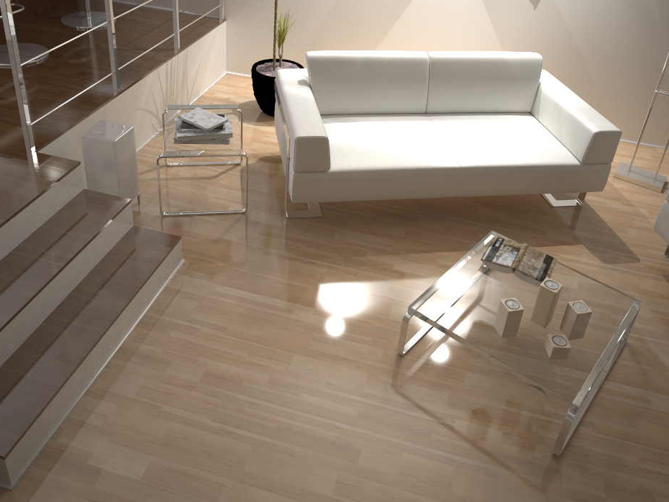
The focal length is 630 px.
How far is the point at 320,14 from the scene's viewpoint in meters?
4.50

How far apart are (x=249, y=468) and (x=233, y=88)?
3.20 m

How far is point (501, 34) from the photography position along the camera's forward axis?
14.0ft

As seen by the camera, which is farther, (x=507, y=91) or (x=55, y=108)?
(x=507, y=91)

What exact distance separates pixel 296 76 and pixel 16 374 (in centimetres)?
211

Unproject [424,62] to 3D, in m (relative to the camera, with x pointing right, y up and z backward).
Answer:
(0.53, 1.10, -3.59)

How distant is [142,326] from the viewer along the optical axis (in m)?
2.75

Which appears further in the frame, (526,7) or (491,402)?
(526,7)

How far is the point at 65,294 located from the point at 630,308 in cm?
233

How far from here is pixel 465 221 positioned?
3.56 meters

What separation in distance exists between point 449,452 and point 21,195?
6.54 feet

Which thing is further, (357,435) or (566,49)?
(566,49)

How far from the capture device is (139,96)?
375cm

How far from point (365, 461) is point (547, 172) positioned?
1866 mm

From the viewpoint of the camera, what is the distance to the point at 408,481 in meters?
2.30

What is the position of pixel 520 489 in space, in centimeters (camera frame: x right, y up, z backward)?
(63, -80, -232)

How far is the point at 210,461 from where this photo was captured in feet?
7.54

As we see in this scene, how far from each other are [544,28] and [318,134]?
2.14m

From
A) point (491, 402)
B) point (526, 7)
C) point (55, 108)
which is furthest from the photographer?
point (526, 7)

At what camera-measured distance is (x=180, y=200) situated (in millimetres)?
3503

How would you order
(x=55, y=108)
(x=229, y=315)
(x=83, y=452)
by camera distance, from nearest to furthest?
(x=83, y=452), (x=229, y=315), (x=55, y=108)

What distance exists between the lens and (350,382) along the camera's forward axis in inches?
103

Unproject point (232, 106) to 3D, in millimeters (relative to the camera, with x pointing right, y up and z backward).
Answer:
(-596, 842, -3599)
